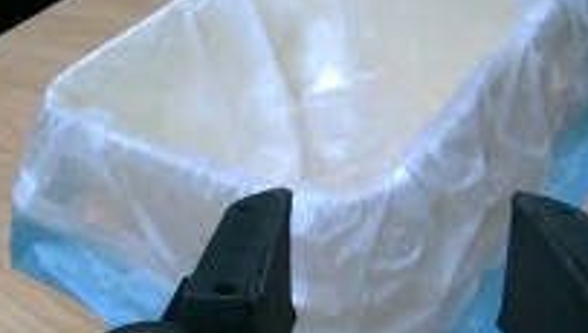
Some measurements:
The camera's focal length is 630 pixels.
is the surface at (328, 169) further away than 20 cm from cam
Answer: yes
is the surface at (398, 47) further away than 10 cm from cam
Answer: yes
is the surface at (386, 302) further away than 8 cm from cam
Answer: yes
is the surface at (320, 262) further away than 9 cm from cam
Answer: yes
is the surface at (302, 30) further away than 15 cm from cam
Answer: yes
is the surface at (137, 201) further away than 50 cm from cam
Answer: no
